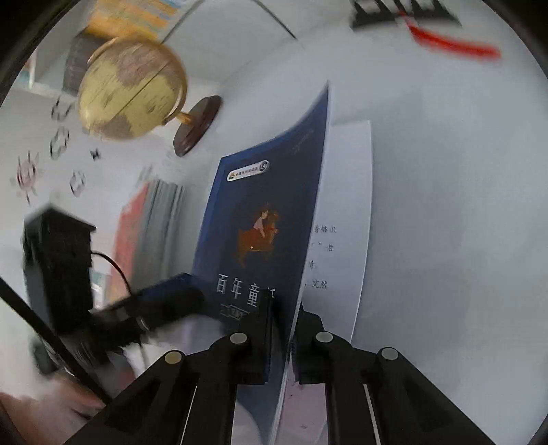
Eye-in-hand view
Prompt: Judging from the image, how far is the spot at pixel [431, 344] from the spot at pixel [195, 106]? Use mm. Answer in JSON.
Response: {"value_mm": 472}

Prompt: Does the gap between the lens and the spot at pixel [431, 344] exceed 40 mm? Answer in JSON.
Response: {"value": true}

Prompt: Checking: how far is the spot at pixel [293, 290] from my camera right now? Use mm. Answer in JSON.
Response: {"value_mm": 105}

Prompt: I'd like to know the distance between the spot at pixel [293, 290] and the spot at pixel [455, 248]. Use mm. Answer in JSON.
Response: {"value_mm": 86}

